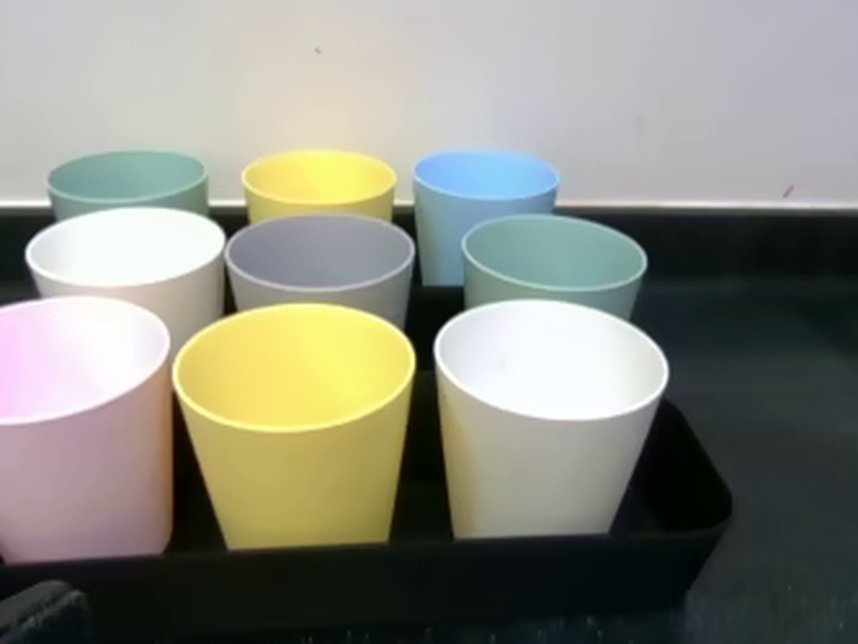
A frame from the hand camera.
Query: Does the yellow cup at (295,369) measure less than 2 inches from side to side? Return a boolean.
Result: false
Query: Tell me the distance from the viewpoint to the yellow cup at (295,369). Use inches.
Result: about 11.7 inches
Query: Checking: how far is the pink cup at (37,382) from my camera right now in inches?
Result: about 11.2 inches
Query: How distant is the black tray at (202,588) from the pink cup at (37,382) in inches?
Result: about 3.7 inches
